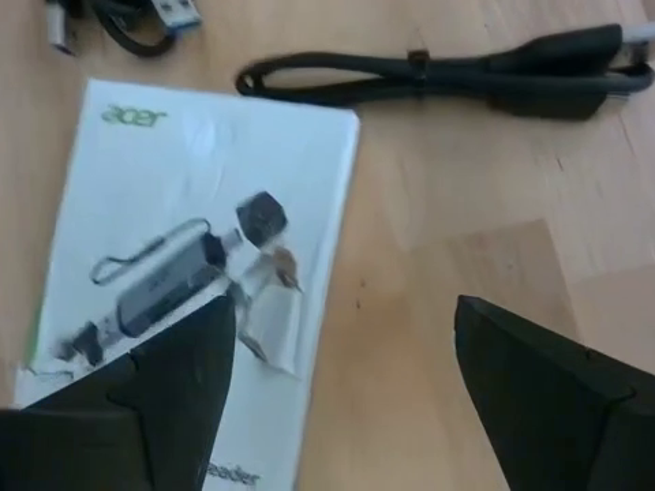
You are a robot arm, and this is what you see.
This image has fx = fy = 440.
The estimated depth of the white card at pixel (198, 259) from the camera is 12.4 centimeters.
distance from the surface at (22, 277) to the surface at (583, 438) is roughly 16.1 centimeters
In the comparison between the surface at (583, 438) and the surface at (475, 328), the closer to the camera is the surface at (583, 438).
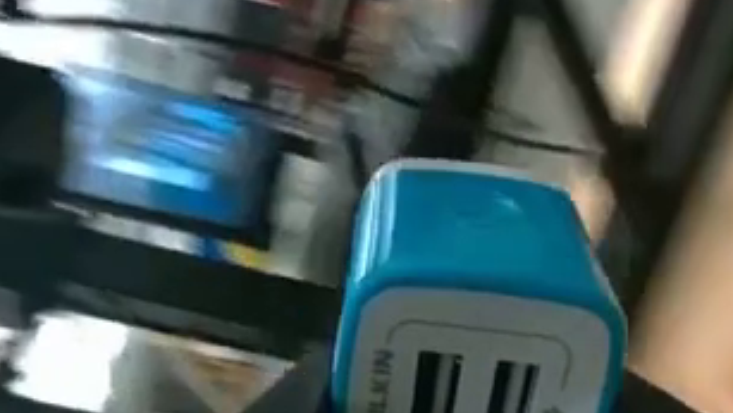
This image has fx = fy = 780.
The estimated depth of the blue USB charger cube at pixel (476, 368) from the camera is 8.7 centimeters.
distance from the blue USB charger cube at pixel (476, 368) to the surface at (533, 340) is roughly 0.7 centimeters
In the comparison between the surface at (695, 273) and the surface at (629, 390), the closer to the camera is the surface at (629, 390).
